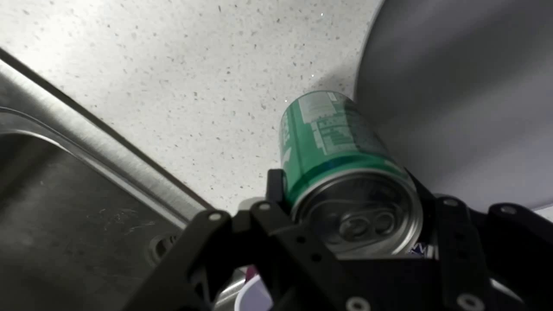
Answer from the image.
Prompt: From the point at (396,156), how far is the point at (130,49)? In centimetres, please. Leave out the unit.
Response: 22.1

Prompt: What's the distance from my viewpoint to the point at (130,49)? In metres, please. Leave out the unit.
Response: 0.222

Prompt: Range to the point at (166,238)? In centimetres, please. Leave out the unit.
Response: 53.3

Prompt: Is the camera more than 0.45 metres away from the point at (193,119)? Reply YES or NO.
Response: NO

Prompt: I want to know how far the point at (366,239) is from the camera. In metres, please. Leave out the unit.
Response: 0.138

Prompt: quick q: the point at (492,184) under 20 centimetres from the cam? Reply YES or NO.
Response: NO

